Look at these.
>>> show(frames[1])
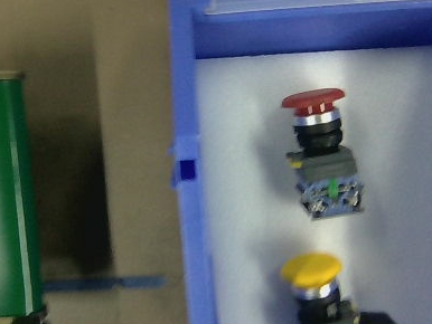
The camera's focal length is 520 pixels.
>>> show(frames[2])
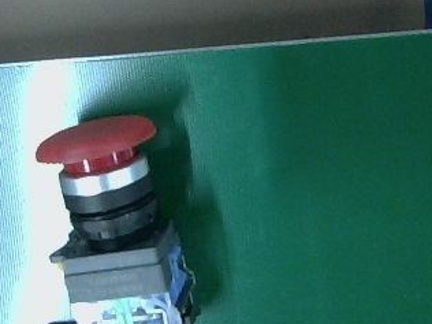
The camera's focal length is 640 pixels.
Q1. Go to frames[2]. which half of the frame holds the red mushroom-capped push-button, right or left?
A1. left

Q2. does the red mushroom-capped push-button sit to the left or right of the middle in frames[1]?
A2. right

